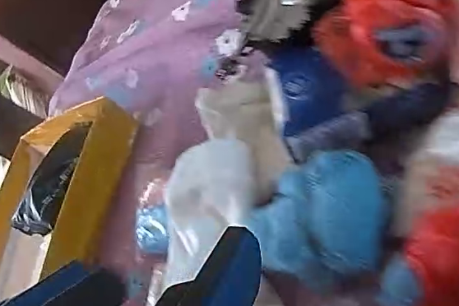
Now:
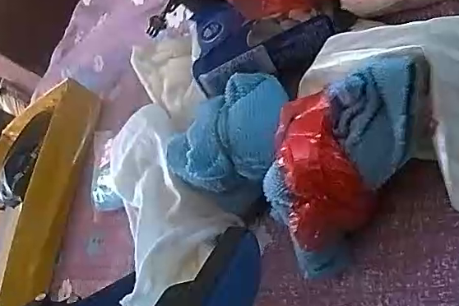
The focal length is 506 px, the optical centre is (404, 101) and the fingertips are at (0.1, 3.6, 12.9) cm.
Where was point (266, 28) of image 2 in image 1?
[364, 92]
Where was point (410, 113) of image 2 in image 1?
out of view
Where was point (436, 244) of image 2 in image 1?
out of view
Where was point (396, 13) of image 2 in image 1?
out of view
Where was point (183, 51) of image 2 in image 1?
[257, 99]
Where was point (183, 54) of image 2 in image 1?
[256, 102]
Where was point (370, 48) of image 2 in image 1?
out of view
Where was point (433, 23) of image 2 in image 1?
out of view
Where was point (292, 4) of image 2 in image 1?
[401, 73]
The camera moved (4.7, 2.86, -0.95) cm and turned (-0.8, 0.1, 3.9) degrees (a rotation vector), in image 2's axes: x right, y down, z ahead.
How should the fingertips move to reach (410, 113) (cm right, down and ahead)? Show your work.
Same point in image 1: out of view, so can't triangulate
Estimated depth ~ 15.3 cm
Right of the camera = (x - centre x) * depth / focal length = (410 - 404) * 15.3 / 506 = 0.2 cm
Down from the camera = (y - centre y) * depth / focal length = (113 - 101) * 15.3 / 506 = 0.4 cm
From the fingertips = (right, down, depth) - fingertips = (0.2, 0.4, 15.3) - (0.1, 3.6, 12.9) = (0.1, -3.2, 2.4) cm
Between the fingers? no
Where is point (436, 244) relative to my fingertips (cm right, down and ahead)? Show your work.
Same point in image 1: out of view, so can't triangulate
Estimated depth ~ 16.1 cm
Right of the camera ~ 1.0 cm
Down from the camera ~ 4.7 cm
From the fingertips = (right, down, depth) - fingertips = (1.0, 4.7, 16.1) - (0.1, 3.6, 12.9) = (0.9, 1.1, 3.2) cm
Between the fingers? no
